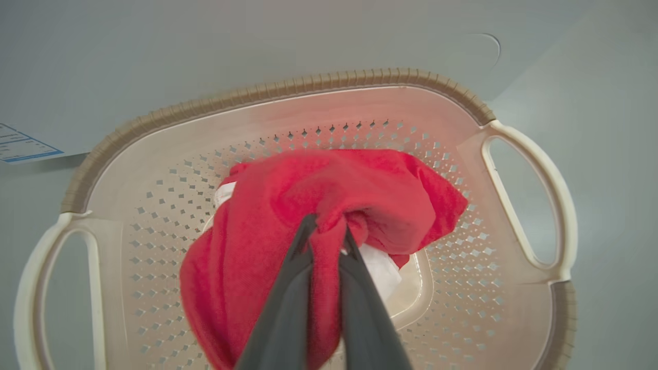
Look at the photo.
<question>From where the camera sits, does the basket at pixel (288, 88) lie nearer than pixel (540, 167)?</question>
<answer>no</answer>
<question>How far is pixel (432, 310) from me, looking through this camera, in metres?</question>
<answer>0.218</answer>
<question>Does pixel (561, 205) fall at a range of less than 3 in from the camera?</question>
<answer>no</answer>
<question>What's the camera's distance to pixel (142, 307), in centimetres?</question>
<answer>17.1</answer>
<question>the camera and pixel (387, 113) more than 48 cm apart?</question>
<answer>no</answer>
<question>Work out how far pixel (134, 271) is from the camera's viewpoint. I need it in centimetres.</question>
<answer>17.5</answer>
